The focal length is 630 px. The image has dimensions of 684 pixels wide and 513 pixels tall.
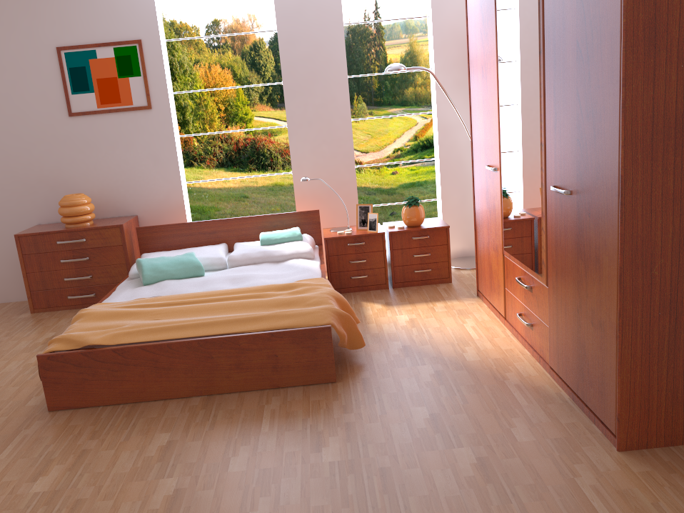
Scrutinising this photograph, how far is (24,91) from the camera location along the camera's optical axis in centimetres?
485

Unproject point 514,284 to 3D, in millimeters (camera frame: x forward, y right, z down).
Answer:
(3461, 940, 154)

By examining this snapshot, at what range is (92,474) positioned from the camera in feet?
8.19

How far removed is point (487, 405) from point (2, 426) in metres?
2.26

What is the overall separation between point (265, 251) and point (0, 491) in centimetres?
236

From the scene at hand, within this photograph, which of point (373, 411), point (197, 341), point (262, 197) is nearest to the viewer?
point (373, 411)

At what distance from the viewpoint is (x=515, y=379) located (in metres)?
3.00

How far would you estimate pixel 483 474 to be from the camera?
227 centimetres

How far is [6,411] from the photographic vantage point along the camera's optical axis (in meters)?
3.14

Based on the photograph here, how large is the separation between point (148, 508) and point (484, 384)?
62.0 inches

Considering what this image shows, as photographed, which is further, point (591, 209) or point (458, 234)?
point (458, 234)

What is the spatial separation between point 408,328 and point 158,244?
2.21 m

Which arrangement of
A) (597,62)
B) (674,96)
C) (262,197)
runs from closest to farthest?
1. (674,96)
2. (597,62)
3. (262,197)

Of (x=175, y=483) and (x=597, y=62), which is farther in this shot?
(x=175, y=483)

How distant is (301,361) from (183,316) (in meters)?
0.71

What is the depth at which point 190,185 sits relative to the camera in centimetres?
706

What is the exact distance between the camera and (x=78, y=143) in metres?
4.96

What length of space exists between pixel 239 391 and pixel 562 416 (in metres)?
1.50

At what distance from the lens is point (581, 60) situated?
2.34 metres

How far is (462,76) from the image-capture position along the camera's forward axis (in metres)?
5.00

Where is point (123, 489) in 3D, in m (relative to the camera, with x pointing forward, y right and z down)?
(2.38, -0.83, 0.88)

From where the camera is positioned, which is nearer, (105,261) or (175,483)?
(175,483)

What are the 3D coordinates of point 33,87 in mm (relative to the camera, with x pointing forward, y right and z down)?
(4854, -2378, -1300)
